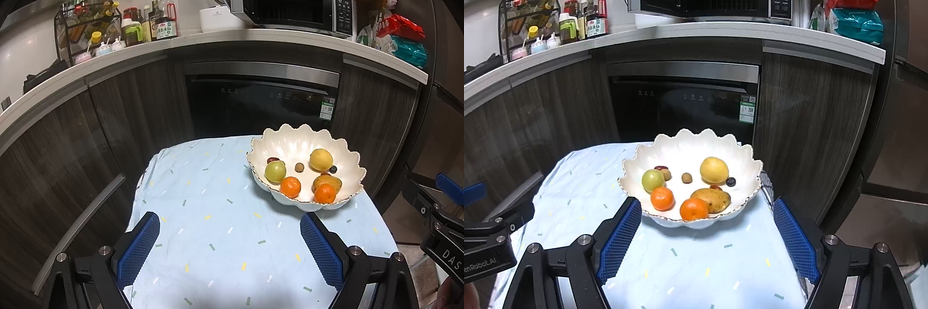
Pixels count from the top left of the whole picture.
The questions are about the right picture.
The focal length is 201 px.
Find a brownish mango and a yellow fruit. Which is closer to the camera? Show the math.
Brownish mango: at (711, 200), depth: about 34.8 cm
Yellow fruit: at (714, 169), depth: about 40.8 cm
Depths: 34.8 < 40.8
Closer: brownish mango
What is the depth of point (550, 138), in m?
0.561
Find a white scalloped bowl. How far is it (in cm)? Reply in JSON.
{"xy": [691, 144], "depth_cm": 50.6}
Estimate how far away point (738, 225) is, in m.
0.340
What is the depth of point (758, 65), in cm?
50.2
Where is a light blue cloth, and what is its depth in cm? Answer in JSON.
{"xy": [698, 277], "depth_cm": 25.5}
